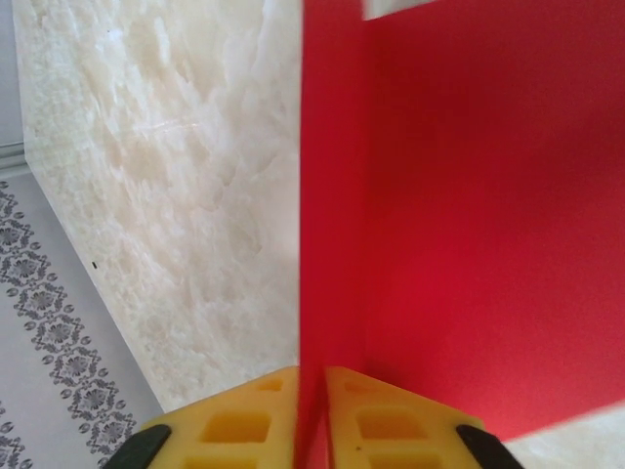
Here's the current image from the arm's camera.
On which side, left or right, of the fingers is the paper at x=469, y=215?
Right
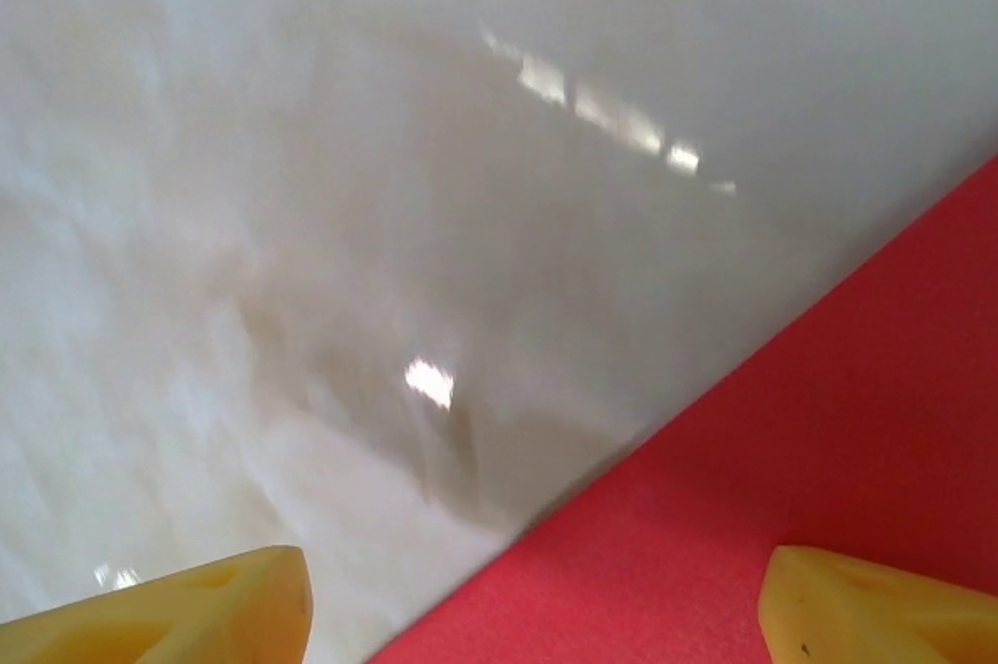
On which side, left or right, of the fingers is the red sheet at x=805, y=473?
Right
